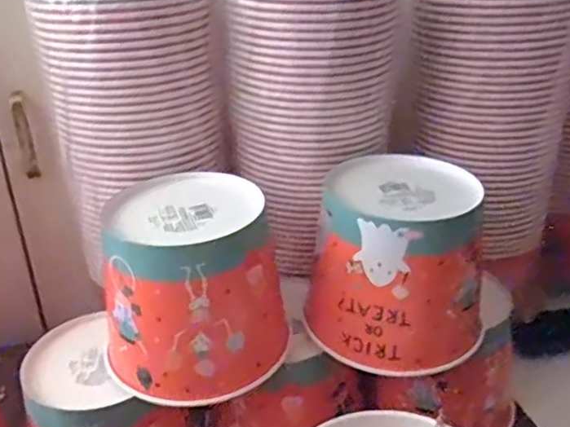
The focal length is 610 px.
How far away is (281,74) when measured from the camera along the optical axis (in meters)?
0.542

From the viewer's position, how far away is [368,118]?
1.848ft

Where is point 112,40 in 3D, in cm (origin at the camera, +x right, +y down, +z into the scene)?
(-14.5, -14.6, 50.8)

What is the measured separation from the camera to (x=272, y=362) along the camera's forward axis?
20.23 inches

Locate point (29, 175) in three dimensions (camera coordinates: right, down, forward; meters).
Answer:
(-0.303, -0.045, 0.719)

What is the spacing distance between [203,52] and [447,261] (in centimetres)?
28.4

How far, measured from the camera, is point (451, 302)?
0.503 meters

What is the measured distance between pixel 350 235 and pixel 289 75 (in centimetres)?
15.9

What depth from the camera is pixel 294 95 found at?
0.551 metres

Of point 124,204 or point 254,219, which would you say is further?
point 124,204

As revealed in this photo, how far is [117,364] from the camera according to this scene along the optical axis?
1.674 ft

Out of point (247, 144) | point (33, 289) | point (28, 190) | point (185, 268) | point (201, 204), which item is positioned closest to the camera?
point (185, 268)

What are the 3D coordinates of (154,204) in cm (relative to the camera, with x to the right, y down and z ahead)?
(-11.2, -0.7, 52.1)

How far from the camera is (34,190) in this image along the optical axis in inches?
29.14

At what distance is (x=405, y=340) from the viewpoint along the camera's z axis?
1.644 ft

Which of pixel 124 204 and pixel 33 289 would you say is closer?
pixel 124 204

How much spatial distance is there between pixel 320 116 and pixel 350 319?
185mm

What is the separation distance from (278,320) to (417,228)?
0.142 metres

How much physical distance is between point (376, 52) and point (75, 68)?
265mm

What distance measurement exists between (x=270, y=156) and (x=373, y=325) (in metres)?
0.193

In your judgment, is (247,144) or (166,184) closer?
(166,184)

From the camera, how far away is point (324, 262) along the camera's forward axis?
0.516m

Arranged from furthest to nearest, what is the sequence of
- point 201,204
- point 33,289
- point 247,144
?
point 33,289
point 247,144
point 201,204
